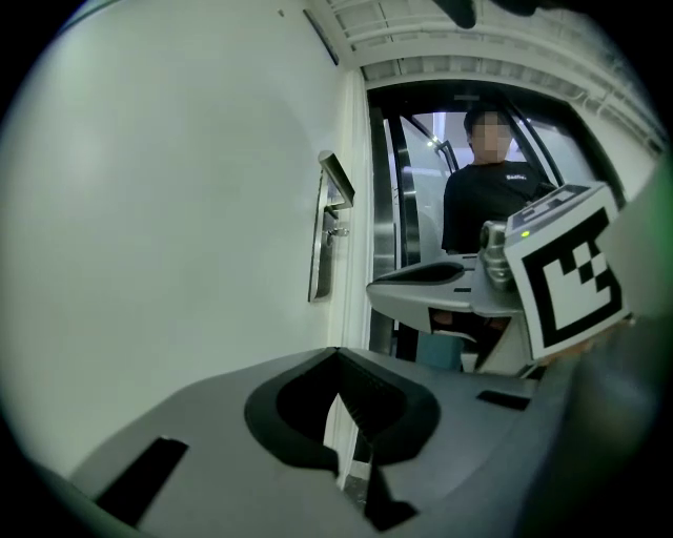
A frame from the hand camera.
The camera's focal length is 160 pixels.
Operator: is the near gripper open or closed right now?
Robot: It looks closed or nearly so, with the dark finger tips meeting at the far end.
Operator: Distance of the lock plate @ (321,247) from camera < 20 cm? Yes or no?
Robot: No
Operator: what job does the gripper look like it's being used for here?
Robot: It looks like someone is working on a white door with a metal handle, probably to open or close it.
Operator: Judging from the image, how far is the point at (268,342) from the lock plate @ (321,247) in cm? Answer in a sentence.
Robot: I'd say 17.6 cm.
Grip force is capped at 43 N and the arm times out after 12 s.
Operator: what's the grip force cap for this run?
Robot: 43 N
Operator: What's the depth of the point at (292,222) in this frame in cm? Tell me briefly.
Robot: Close to 22.3 cm.
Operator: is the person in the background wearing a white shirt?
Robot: No, it's black.
